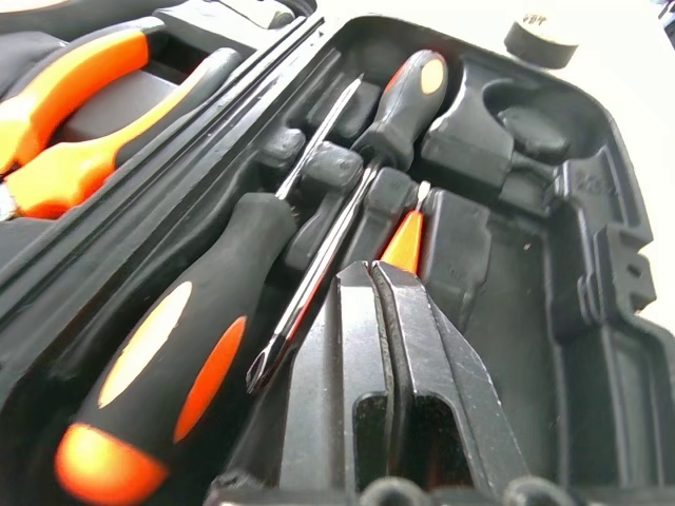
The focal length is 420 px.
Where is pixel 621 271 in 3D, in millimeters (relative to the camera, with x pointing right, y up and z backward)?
(88, -5, -126)

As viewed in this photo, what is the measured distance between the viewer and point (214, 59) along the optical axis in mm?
157

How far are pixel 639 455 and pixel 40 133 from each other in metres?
0.179

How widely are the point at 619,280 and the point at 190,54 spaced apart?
0.584 ft

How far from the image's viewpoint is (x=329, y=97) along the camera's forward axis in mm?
177

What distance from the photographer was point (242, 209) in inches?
4.72

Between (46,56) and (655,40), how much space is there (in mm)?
461

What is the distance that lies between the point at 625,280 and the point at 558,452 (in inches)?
2.16

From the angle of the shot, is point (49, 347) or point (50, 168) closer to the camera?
point (49, 347)

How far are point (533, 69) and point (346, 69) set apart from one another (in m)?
0.095

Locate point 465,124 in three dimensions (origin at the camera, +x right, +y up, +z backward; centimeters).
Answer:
(5.4, 5.4, -16.9)

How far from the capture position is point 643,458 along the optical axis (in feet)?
0.307

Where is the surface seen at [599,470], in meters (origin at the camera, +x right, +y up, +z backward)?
(0.064, -0.052, -0.099)

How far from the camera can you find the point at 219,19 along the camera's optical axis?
0.182 m

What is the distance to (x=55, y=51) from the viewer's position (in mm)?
143

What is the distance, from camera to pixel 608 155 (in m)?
0.176

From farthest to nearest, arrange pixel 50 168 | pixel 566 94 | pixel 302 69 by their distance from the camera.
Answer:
pixel 566 94 → pixel 302 69 → pixel 50 168

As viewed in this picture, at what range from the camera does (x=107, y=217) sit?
102mm

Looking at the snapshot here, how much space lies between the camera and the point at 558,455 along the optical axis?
109mm

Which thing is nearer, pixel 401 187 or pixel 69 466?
pixel 69 466

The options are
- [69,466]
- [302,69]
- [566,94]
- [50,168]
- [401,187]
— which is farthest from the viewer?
[566,94]

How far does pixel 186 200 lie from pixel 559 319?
120mm
